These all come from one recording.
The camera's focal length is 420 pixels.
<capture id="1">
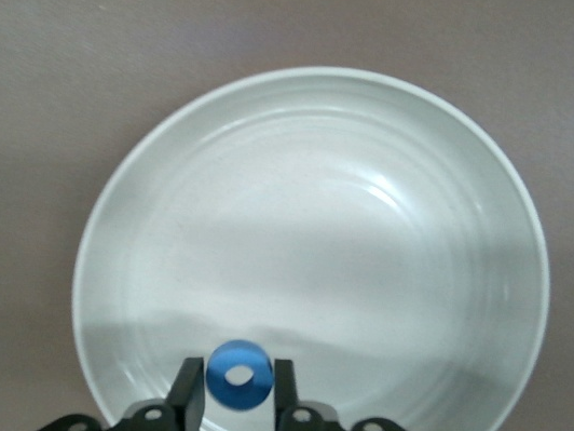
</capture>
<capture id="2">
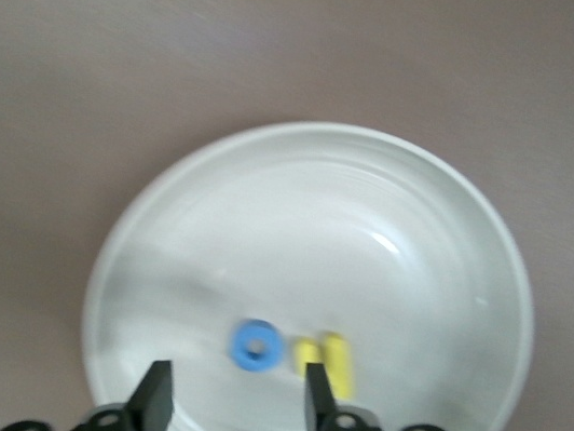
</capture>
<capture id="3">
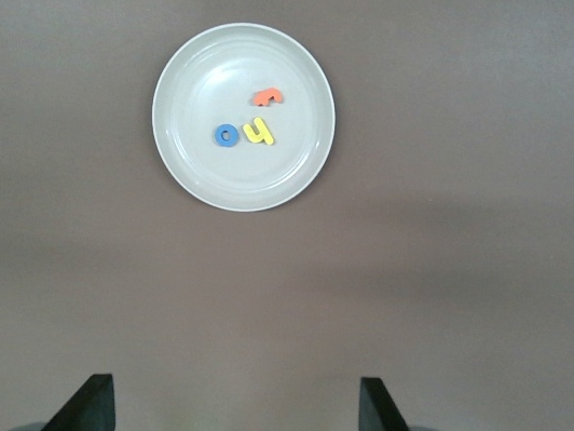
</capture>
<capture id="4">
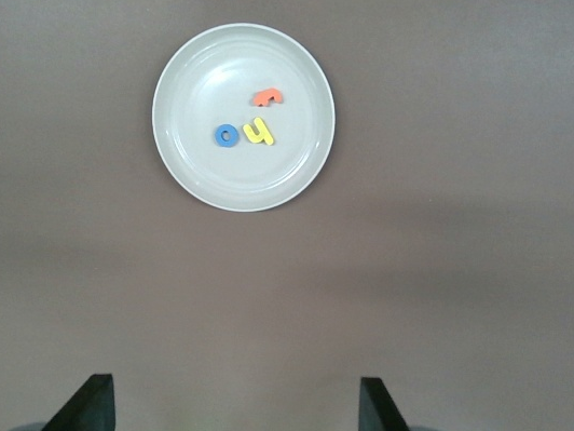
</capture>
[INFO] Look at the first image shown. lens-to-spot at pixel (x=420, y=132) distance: 0.174 m
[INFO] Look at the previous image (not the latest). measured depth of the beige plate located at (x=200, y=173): 0.483 m
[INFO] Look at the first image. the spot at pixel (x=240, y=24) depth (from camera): 0.177 m
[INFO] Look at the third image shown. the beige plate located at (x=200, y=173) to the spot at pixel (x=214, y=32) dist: 0.150 m
